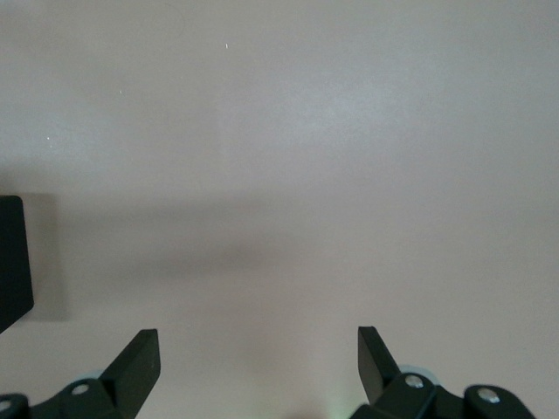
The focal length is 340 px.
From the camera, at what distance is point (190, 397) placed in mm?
686

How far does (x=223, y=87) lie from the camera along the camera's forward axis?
1.896 feet

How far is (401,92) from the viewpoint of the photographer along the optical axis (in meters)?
0.575

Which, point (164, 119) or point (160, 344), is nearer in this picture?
point (164, 119)

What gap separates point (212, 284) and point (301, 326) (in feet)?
0.623

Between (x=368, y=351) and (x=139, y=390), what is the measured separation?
3.56 inches

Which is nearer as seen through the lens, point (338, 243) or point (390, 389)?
point (390, 389)

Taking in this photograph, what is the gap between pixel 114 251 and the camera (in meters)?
0.634

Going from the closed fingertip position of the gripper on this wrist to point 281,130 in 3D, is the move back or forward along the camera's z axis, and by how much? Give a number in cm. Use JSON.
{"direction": "forward", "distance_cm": 42.5}

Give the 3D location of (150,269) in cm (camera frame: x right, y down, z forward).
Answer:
(-24.8, 11.1, 63.8)

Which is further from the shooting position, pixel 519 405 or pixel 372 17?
pixel 372 17

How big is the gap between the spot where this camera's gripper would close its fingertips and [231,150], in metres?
0.470

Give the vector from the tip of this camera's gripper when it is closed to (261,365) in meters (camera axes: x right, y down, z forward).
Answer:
(-0.029, 0.248, 0.507)

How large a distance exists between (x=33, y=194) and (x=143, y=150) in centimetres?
22.5

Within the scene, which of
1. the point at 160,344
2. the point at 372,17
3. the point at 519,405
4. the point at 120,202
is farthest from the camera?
the point at 160,344

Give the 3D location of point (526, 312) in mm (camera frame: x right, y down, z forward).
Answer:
(469, 196, 642)

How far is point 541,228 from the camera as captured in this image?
61.2 centimetres

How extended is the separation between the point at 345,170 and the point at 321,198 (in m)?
0.065

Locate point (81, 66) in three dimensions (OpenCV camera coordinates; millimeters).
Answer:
(-343, -248, 575)

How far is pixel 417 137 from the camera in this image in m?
0.588

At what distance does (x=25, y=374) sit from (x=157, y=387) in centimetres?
27.0

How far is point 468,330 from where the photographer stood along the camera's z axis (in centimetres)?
65.0

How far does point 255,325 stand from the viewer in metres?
0.655

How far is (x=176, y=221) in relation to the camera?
2.038 ft

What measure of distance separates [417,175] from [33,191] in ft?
2.292

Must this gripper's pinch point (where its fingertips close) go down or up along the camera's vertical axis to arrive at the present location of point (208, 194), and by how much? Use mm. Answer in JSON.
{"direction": "up", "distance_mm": 90}

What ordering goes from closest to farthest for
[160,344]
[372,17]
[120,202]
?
[372,17] < [120,202] < [160,344]
